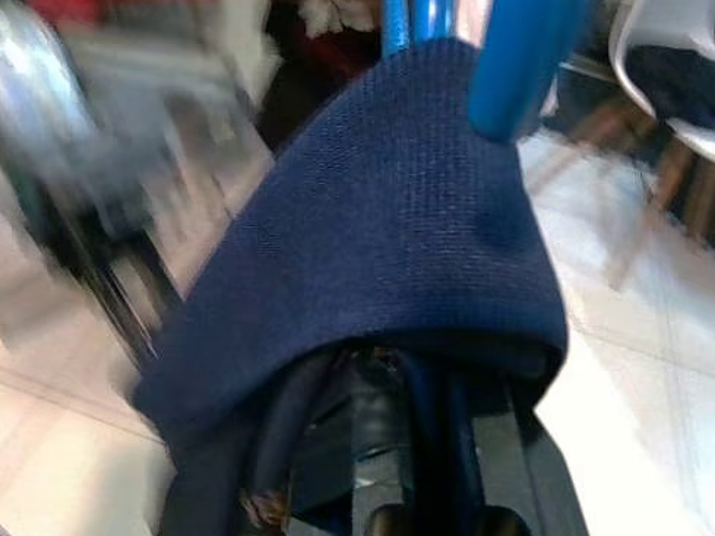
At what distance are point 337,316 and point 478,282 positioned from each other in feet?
0.067

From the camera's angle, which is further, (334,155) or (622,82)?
(622,82)

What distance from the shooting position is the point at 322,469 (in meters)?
0.070

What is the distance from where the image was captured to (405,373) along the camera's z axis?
0.257ft

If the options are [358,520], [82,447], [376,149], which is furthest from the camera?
[82,447]

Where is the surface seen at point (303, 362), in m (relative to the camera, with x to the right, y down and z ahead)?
(-0.008, 0.014, 0.088)

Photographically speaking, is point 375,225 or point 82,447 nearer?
point 375,225

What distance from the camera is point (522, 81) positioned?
74 millimetres

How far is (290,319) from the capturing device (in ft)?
0.304

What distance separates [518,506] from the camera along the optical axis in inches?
2.56

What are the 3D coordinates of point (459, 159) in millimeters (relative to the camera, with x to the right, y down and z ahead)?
(14, -15, 80)

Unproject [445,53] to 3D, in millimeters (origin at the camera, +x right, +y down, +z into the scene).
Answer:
(12, -30, 82)

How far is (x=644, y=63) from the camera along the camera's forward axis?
46.22 inches

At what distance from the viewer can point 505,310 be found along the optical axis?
7.7 centimetres

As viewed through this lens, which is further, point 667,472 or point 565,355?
point 667,472

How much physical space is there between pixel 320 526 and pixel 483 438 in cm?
2.1

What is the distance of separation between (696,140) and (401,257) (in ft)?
4.018

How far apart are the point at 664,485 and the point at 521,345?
1.119 metres

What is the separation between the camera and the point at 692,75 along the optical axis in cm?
115.4

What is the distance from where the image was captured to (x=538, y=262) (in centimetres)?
8.3

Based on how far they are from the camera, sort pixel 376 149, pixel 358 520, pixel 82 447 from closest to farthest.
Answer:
pixel 358 520 < pixel 376 149 < pixel 82 447
